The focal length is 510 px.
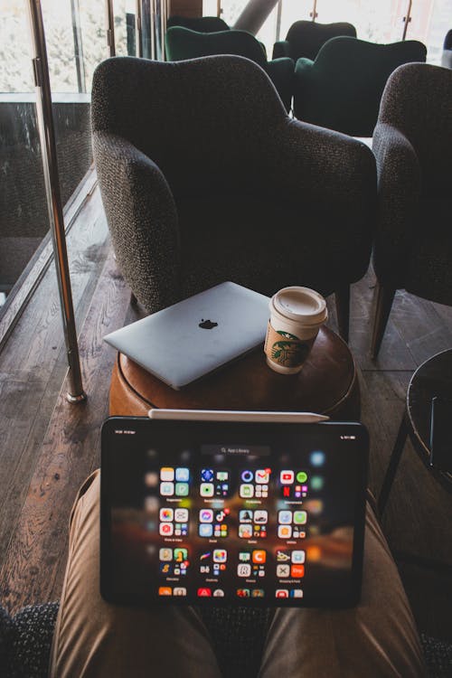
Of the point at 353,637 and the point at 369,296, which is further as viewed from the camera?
the point at 369,296

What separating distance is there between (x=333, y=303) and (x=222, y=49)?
221 centimetres

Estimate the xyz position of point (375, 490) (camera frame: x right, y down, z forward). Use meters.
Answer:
(0.37, 0.37, 1.25)

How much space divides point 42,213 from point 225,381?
1.96m

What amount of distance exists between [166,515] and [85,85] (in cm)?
363

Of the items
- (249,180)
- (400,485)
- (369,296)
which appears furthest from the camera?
(369,296)

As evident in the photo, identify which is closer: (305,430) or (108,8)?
(305,430)

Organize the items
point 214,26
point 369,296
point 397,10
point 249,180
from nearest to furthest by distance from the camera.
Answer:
1. point 249,180
2. point 369,296
3. point 214,26
4. point 397,10

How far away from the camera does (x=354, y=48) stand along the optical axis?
3299 mm

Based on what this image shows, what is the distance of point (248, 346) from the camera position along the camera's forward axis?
924mm

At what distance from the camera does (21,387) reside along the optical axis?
1517 millimetres

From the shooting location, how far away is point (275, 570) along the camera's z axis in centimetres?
62

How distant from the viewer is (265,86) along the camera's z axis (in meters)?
1.78

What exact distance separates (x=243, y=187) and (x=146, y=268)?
27.5 inches

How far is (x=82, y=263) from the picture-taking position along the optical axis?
233 cm

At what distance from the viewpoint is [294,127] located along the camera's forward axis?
1731 mm

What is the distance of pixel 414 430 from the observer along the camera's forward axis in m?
0.84

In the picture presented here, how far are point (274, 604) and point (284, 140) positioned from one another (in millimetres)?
1507

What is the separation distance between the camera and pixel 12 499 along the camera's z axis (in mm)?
1189

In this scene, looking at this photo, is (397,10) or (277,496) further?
(397,10)

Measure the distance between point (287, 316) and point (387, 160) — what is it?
0.98 meters

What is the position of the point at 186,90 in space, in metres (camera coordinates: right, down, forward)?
(-0.13, -0.83, 1.70)

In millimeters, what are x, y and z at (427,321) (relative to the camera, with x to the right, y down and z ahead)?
(793, -70, 2004)
